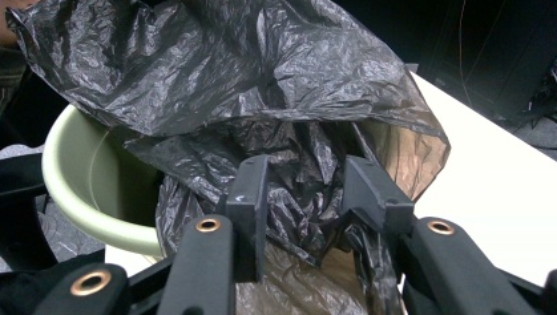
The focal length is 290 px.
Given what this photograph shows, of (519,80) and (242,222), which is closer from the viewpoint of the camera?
(242,222)

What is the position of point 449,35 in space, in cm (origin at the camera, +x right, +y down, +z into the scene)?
(85.3, -60.9, 142.9)

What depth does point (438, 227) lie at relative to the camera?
2.75 inches

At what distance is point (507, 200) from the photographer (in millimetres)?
363

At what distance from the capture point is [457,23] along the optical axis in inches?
54.36

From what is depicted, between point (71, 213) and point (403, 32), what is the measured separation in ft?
5.275

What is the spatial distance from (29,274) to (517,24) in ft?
5.850

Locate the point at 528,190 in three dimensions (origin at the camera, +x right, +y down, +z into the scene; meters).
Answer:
(0.323, 0.043, 0.372)

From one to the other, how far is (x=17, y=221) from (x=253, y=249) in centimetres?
56.5

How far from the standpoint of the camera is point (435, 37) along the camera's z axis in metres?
1.454

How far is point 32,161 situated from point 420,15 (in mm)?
1595

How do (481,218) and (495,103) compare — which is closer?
(481,218)

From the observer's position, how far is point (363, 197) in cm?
8.6

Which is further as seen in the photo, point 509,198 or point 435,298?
point 509,198

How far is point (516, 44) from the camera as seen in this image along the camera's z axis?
1.280m

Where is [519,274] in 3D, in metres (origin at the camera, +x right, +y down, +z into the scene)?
(0.247, 0.120, 0.296)

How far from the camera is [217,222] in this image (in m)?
0.070

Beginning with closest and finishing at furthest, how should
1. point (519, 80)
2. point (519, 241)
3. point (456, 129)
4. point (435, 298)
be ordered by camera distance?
point (435, 298), point (519, 241), point (456, 129), point (519, 80)

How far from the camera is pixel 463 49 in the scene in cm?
143.8

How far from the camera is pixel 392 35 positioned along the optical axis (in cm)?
140.8

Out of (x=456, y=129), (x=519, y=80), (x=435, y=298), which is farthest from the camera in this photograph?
(x=519, y=80)

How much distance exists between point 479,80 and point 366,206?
5.712ft

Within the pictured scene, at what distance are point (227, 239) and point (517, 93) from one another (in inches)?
69.99
